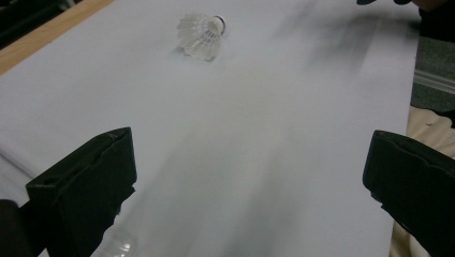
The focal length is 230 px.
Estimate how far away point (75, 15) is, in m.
0.396
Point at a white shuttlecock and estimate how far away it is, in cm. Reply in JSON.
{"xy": [201, 28], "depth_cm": 32.6}
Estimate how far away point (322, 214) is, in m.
0.207
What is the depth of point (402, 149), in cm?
7.2
